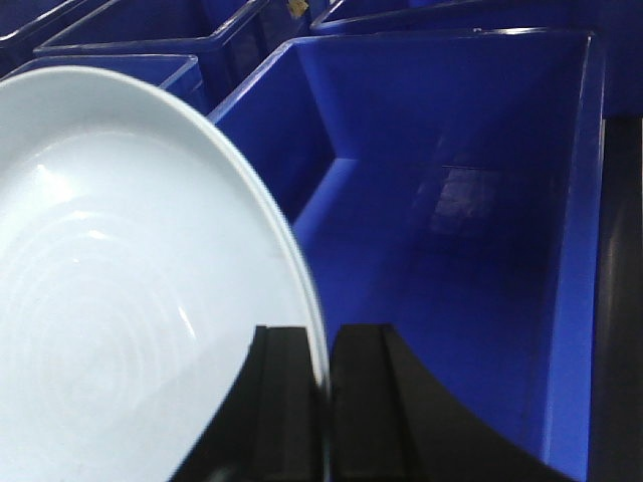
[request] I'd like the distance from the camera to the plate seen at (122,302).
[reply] 153 mm
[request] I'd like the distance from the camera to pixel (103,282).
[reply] 155 mm
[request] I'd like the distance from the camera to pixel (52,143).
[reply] 157 mm
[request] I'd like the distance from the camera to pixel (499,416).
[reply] 390 mm
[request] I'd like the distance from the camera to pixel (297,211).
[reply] 626 mm
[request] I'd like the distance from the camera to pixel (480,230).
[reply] 542 mm
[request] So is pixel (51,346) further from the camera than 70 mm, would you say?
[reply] Yes
